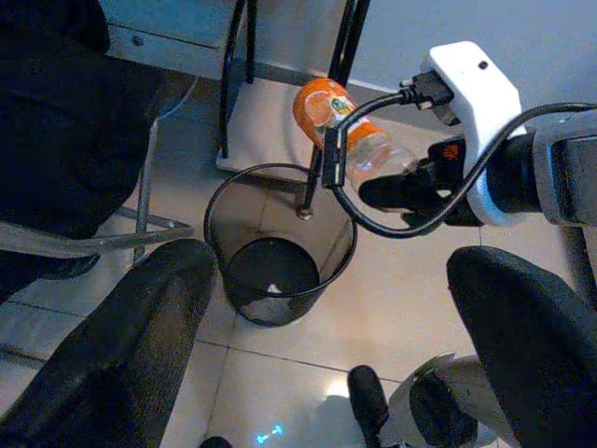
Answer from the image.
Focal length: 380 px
the surface at column 54, row 98 distance to camera - 13.4 inches
the bottle @ column 321, row 102 distance to camera - 13.8 inches
the surface at column 229, row 405 distance to camera - 27.8 inches
the surface at column 120, row 292 distance to camera - 2.7 inches
the surface at column 225, row 424 distance to camera - 27.2 inches
